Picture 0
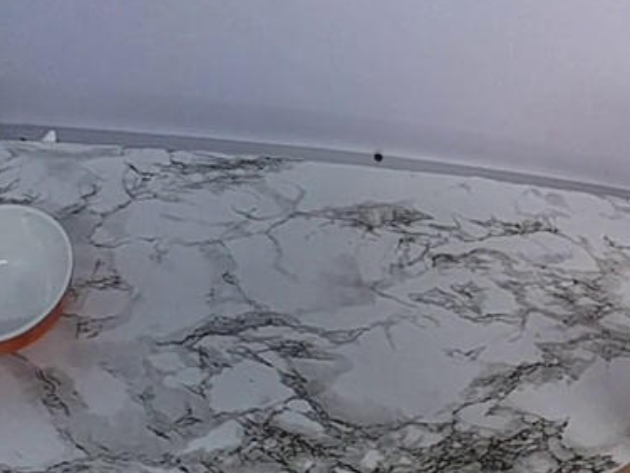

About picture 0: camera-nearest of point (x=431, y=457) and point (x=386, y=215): Point (x=431, y=457).
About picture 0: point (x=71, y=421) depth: 34.0 cm.
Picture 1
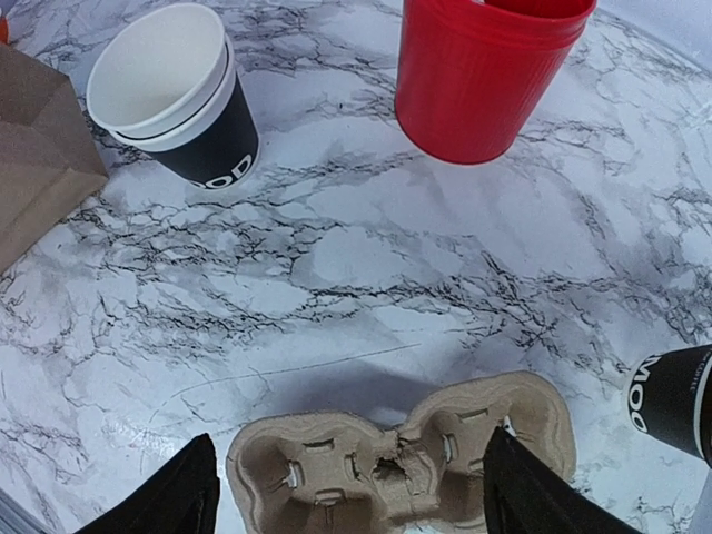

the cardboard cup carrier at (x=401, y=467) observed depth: 20.0 cm.
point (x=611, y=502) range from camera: 22.0 cm.
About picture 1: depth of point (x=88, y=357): 26.5 cm.
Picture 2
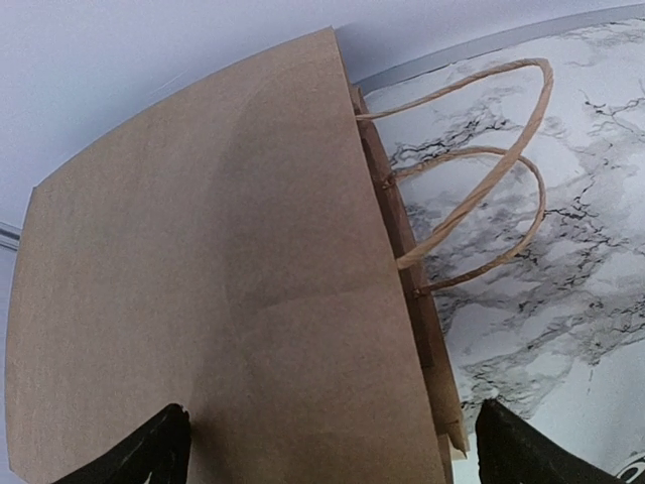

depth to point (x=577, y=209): 15.9 cm.
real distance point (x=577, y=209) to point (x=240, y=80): 20.7 cm.
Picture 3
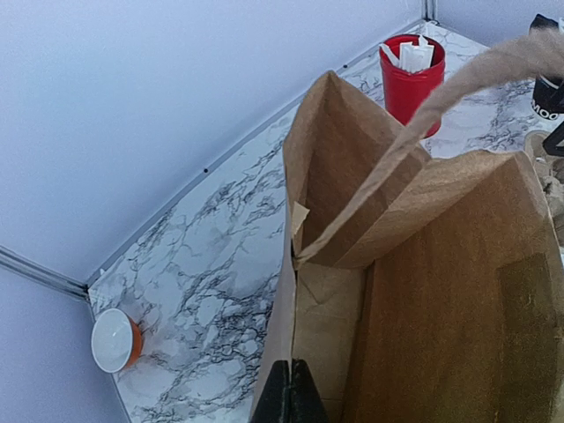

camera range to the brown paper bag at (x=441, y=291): 18.7 cm.
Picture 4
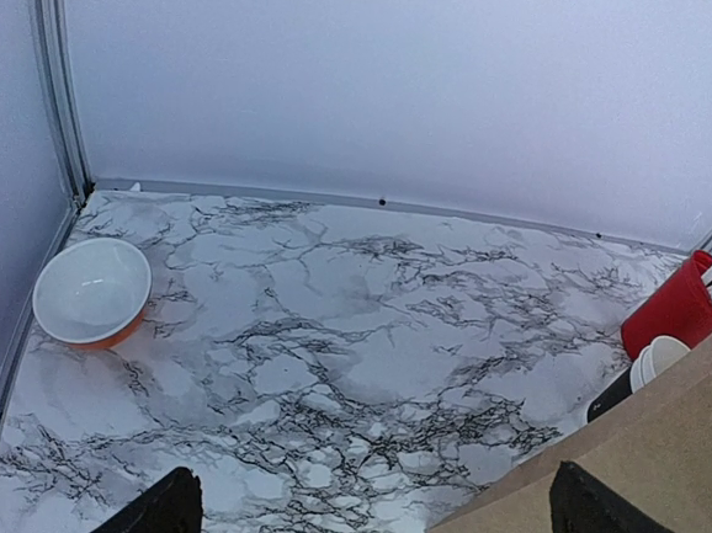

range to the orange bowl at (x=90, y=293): 35.0 cm.
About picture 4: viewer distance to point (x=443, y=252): 52.1 cm.
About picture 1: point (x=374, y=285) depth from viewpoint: 26.6 cm.
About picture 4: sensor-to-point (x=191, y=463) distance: 29.5 cm.
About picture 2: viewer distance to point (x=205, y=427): 9.5 cm.
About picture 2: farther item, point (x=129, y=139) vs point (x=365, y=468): Point (x=129, y=139).
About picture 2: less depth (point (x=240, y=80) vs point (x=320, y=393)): Point (x=320, y=393).
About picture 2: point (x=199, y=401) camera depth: 10.0 cm.
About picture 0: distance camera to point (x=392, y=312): 44.4 cm.
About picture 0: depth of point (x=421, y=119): 56.9 cm.
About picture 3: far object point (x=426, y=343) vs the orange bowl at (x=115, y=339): The orange bowl at (x=115, y=339).
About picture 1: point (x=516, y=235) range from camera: 26.8 cm.
